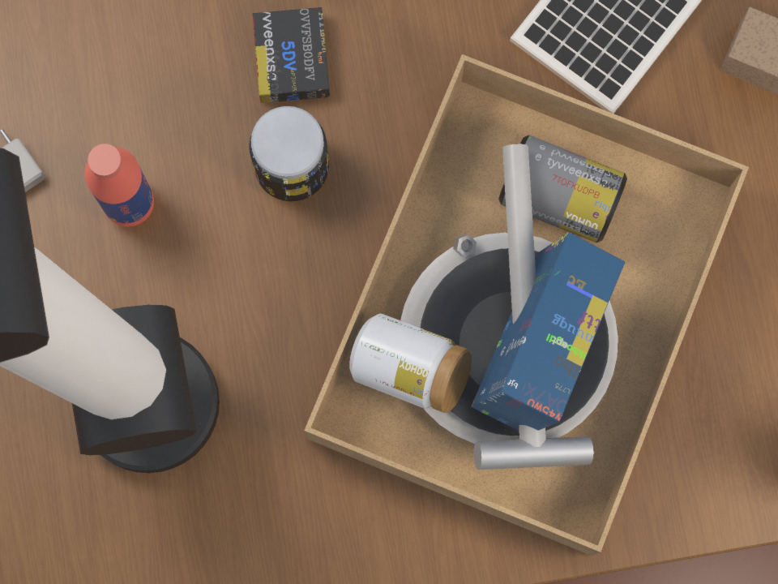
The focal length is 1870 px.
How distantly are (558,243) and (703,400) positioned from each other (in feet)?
0.76

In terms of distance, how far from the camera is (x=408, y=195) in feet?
5.97

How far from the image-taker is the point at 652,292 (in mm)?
1864

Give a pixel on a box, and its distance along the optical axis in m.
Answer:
(291, 55), 1.881 m

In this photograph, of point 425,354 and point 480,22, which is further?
point 480,22

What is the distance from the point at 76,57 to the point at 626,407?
2.162 ft

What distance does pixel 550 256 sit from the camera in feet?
5.79

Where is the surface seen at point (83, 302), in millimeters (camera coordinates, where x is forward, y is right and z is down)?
(1324, -216, 8)

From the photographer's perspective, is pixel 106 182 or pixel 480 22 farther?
pixel 480 22

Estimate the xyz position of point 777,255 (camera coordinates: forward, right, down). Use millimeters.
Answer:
(1874, 390, -36)

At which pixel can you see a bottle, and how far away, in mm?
(118, 185), 1747 mm

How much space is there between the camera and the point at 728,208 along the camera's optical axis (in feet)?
5.92

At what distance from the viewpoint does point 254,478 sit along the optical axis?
6.007ft

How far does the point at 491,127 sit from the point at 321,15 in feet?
0.68

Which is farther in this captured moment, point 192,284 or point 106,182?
point 192,284

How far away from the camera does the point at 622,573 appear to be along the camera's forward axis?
2.45 metres

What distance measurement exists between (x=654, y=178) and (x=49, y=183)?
0.61 m

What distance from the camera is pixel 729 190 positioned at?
1.87 m

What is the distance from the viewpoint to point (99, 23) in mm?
1916
